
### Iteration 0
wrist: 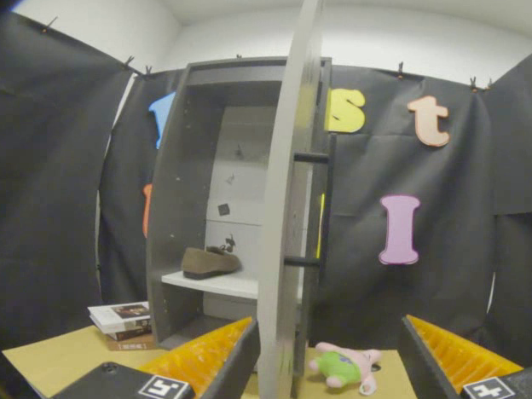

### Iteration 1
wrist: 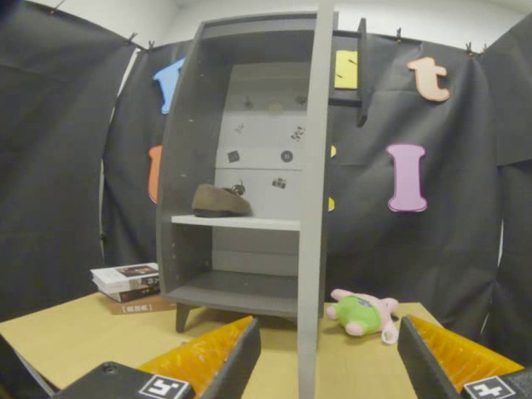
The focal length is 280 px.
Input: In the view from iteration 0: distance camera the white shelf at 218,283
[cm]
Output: about 61.8 centimetres
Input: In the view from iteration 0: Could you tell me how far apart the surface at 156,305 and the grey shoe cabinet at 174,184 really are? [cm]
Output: about 34.5 centimetres
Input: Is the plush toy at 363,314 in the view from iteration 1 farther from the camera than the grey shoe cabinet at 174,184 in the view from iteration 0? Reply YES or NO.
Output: NO
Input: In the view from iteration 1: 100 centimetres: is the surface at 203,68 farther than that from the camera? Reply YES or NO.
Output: NO
